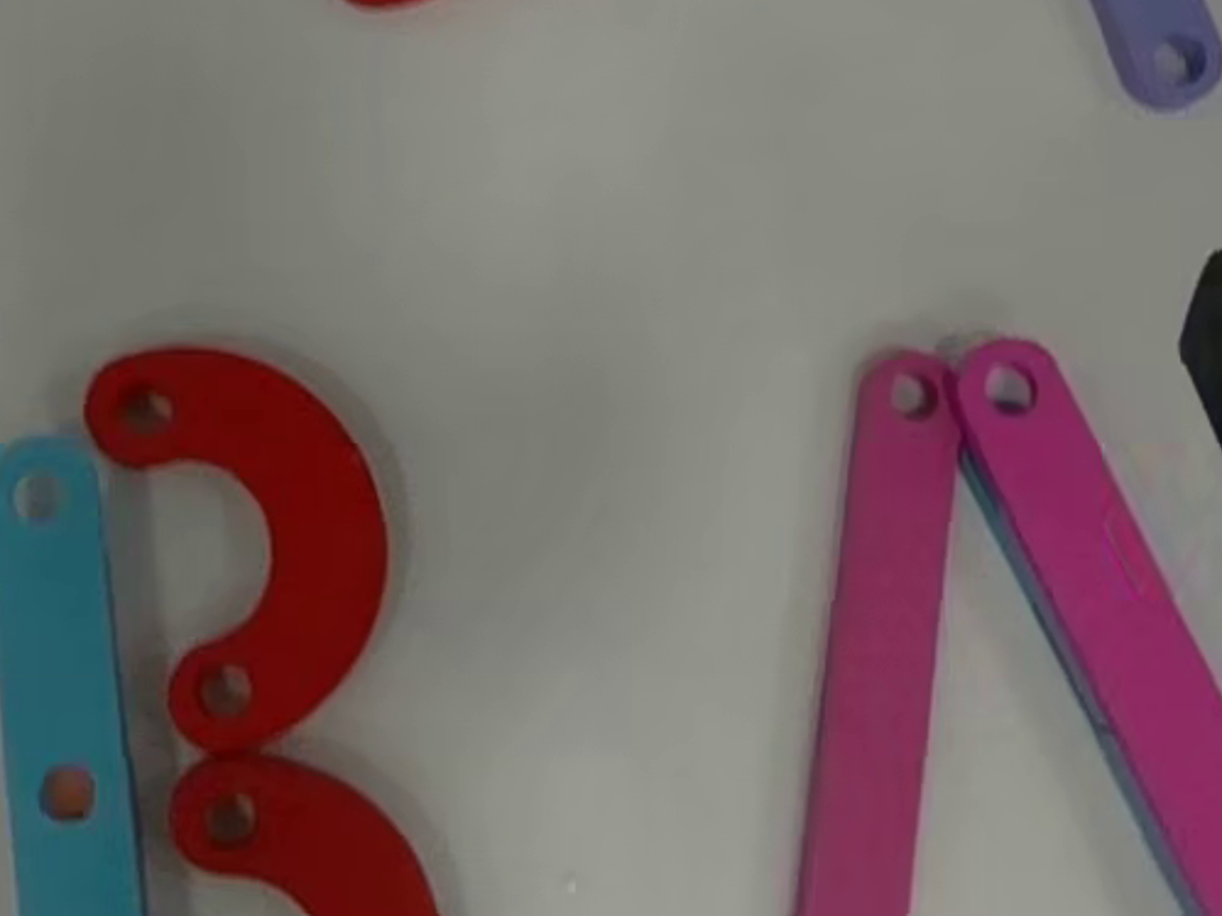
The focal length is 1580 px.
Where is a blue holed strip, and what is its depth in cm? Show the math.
Position in the image: (45, 503)
Edges: (9, 809), (133, 796)
Apparent size = √((133 − 9)² + (809 − 796)²) = 125 px
Real size ≈ 2.0 cm
Distance = focal length × real size / apparent size = 1580 × 2.0 / 125 = 25.3 cm
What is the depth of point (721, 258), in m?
0.29
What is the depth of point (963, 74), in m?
0.30
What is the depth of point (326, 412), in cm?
27.8
